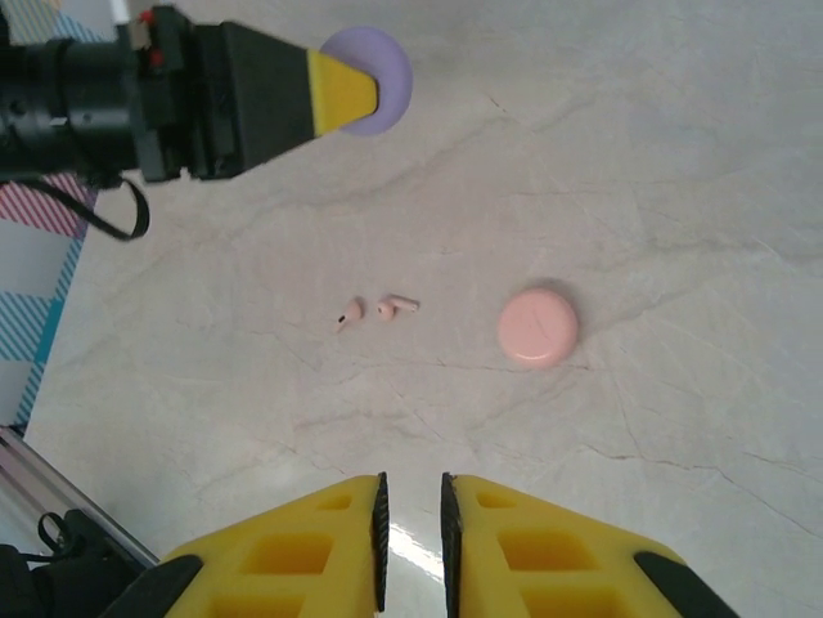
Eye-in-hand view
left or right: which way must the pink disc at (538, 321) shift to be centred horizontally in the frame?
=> left
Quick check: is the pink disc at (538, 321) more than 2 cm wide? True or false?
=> true
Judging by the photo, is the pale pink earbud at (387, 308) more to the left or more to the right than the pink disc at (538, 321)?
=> left
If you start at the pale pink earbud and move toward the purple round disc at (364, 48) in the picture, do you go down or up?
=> up
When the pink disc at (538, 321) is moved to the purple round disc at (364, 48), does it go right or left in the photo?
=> left
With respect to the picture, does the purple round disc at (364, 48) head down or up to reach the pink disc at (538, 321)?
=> down
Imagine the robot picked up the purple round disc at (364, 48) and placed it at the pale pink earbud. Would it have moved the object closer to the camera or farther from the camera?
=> farther
